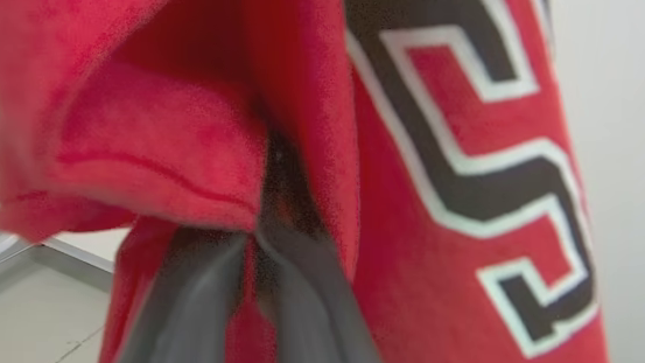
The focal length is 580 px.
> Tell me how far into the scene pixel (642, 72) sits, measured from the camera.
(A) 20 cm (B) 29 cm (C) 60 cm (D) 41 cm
C
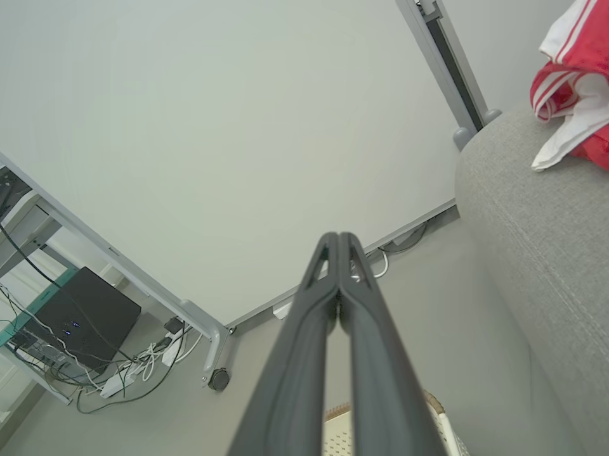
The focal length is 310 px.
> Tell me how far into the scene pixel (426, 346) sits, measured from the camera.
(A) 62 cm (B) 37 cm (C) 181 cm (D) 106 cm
A
